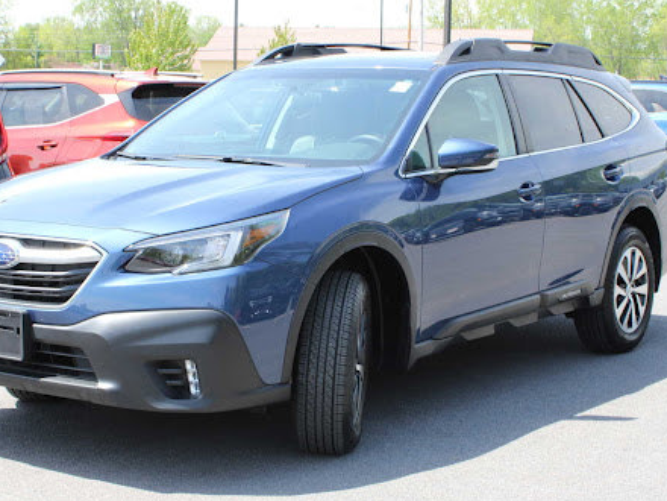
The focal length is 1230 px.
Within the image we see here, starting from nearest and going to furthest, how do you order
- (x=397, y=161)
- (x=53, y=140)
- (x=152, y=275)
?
(x=152, y=275), (x=397, y=161), (x=53, y=140)

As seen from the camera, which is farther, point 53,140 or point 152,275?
point 53,140

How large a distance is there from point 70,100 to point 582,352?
5.99 meters

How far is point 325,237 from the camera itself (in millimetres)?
4792

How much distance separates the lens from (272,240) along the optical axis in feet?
15.1

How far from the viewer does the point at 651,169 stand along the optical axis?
746 cm

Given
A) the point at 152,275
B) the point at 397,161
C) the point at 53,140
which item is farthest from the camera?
the point at 53,140

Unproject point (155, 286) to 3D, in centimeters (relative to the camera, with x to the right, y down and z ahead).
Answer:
(-64, 13, 442)

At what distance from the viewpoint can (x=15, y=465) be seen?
4819 millimetres

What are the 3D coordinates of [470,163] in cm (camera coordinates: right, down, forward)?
(61, -39, 552)

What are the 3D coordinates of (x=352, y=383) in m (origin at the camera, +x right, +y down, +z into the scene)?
(0.07, 0.53, 4.86)

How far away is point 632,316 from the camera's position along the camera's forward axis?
290 inches

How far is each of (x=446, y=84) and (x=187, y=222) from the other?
1834 millimetres

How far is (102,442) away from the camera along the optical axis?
5178mm

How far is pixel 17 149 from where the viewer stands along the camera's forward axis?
37.7 ft

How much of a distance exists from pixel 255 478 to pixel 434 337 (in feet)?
4.05

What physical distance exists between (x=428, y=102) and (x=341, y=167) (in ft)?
2.21

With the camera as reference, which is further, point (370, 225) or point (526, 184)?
point (526, 184)

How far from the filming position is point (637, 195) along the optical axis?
725 cm

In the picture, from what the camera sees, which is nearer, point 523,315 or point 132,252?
point 132,252

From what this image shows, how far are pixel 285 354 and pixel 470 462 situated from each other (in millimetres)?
944

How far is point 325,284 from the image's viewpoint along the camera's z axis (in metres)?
4.90

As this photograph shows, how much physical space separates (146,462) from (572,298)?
281 centimetres
